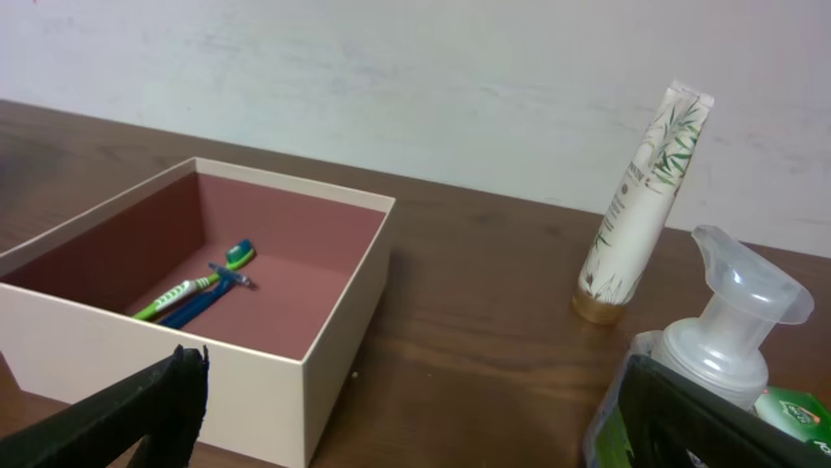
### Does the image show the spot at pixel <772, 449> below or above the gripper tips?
Below.

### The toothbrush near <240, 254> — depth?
Roughly 388 mm.

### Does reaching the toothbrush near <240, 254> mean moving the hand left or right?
Left.

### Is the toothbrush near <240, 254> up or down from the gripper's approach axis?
Down.

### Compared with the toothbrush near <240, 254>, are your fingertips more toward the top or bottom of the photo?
Bottom.

